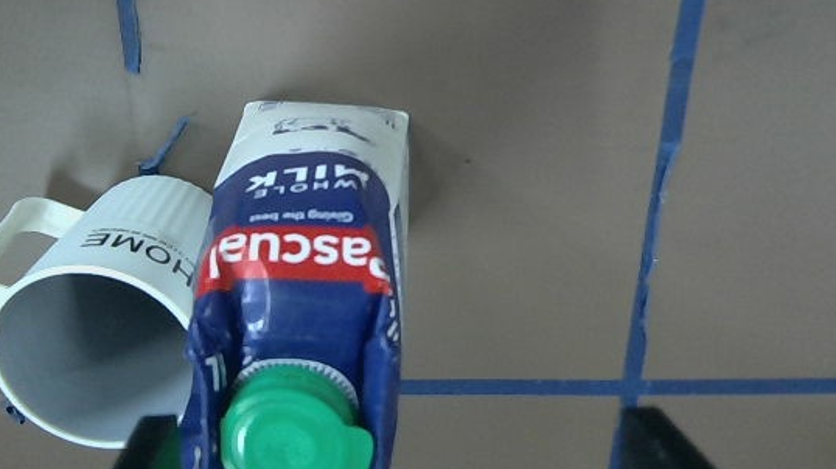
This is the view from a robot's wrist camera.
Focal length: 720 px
What's the approach-axis offset to the cup from the fingertips?

166 mm

What's the approach-axis offset to the milk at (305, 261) from the fingertips?

16 mm

For alignment with the milk, would you move the gripper left or right?

left

The milk - up or down from the tool axis in the wrist image?

up

